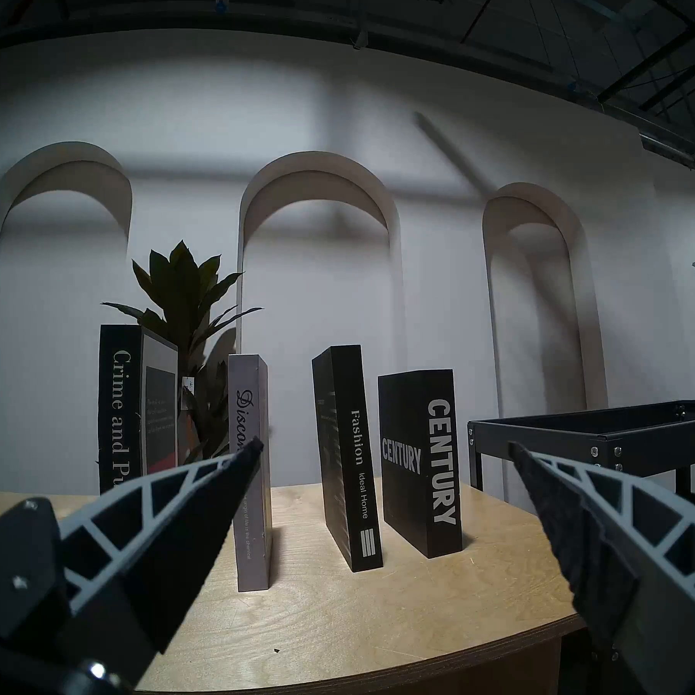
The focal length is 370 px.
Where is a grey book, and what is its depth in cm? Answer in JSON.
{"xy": [245, 368], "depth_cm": 37.3}
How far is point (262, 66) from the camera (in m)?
1.82
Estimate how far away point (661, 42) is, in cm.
330.7
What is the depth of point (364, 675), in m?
0.23
